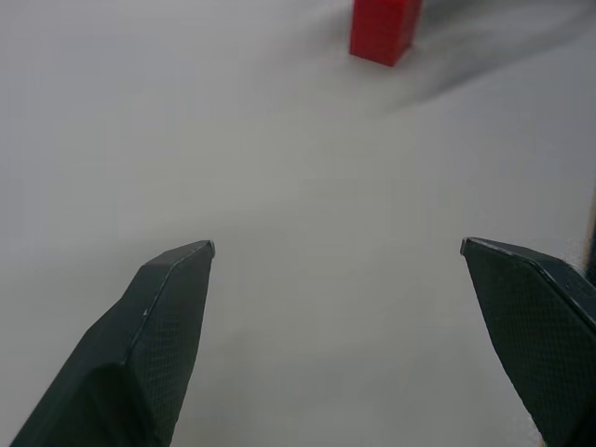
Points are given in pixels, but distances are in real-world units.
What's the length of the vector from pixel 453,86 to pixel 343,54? 0.068 metres
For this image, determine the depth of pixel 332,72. 0.215 metres
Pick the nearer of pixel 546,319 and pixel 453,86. Pixel 546,319
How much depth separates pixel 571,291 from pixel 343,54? 0.160 metres
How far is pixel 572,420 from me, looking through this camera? 0.062 metres
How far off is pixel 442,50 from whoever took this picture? 0.223 metres
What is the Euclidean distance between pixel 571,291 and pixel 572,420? 0.022 metres
